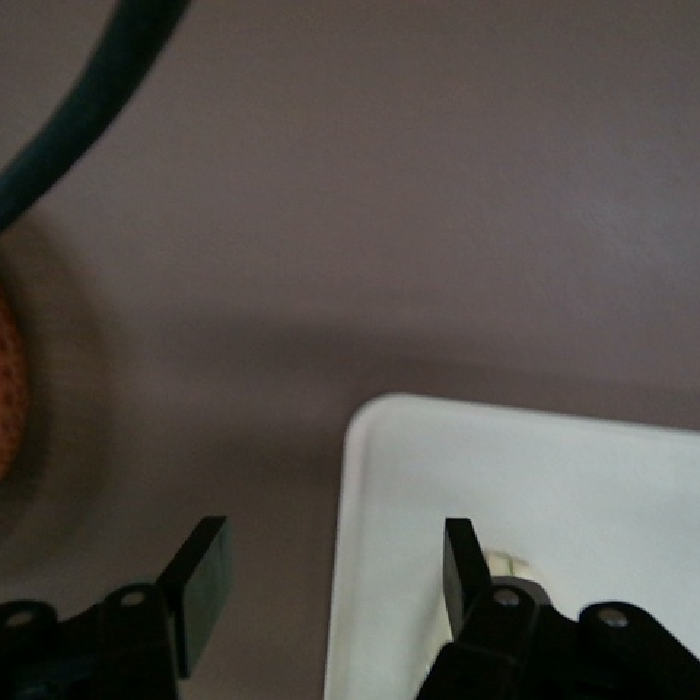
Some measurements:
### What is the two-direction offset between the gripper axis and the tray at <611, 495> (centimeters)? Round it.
right 14 cm, down 5 cm

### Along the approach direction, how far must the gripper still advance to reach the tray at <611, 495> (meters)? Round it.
around 0.15 m

